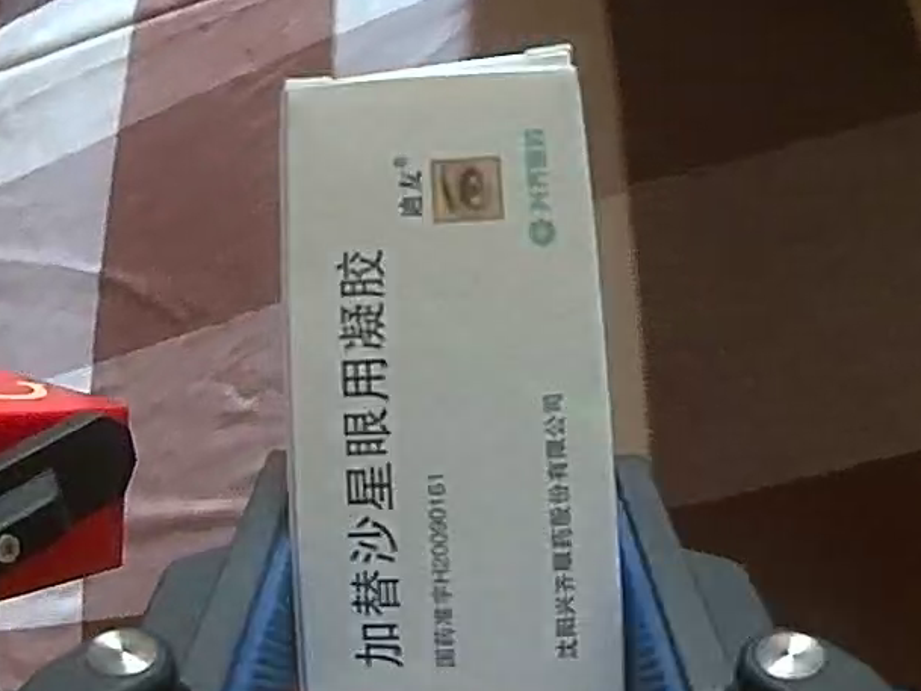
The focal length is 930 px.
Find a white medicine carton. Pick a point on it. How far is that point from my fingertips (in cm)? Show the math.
Where the fingertips would meet: pixel (457, 488), depth ≈ 12.9 cm
White medicine carton: pixel (457, 567), depth ≈ 9.8 cm
Forward = object depth − fingertip depth = 9.8 − 12.9 = -3.1 cm
Right of the fingertips ≈ 0.0 cm
Down from the fingertips ≈ 0.0 cm
Total distance = √(forward² + right² + down²) = √((-3.1)² + 0.0² + 0.0²) = 3.1 cm
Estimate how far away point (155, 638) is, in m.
0.079
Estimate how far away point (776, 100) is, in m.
0.289
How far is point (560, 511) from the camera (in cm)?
9.9
